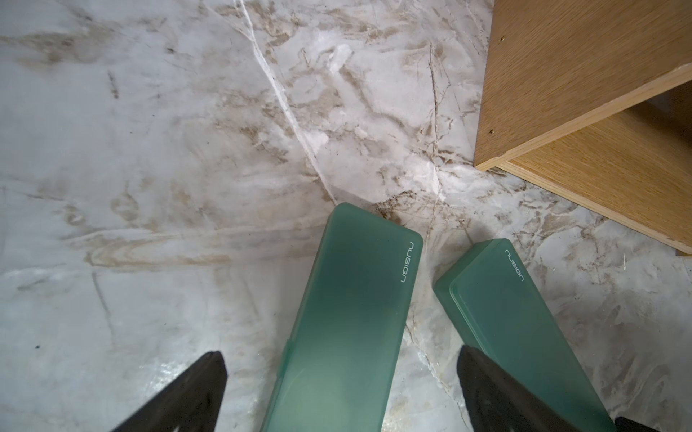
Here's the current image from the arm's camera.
Q1. Are my fingertips within 30 millimetres of the outer green case at (335, 374)? Yes or no?
A1. No

